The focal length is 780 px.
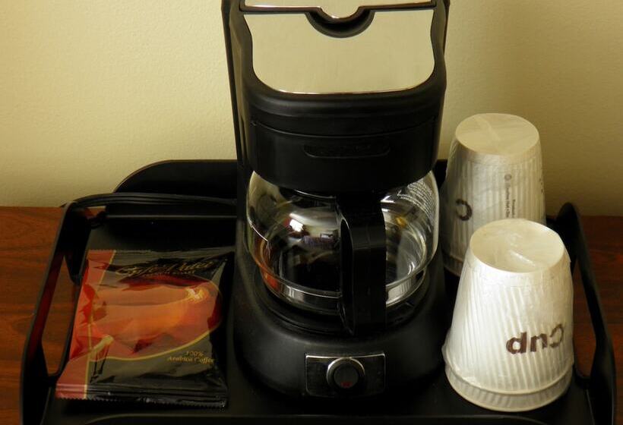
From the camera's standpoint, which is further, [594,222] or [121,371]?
[594,222]

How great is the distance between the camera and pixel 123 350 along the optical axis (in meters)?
0.70

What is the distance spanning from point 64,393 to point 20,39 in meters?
0.42

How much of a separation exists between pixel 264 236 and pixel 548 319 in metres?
0.26

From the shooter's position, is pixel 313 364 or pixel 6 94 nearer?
pixel 313 364

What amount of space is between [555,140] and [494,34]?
158 mm

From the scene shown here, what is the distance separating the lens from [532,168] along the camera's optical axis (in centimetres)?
71

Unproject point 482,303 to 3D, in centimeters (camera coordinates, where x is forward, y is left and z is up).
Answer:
(62, -14, -7)

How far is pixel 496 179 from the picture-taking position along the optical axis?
27.9 inches

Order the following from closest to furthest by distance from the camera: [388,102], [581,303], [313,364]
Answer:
[388,102], [313,364], [581,303]

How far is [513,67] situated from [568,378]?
0.37 metres

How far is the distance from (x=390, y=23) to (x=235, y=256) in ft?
1.00

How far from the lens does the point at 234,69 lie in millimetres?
717

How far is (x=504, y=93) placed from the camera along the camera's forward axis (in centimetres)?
89

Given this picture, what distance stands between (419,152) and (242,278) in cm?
23

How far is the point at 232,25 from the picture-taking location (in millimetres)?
645

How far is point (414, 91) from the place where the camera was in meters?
0.54

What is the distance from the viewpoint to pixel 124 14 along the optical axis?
848mm

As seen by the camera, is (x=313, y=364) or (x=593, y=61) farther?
(x=593, y=61)

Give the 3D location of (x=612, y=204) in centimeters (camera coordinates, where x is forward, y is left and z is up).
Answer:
(96, -37, 1)

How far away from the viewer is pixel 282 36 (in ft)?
1.91

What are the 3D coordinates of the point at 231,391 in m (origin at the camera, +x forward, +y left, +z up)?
(0.68, 0.07, -0.16)

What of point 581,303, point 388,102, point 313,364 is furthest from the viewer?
point 581,303
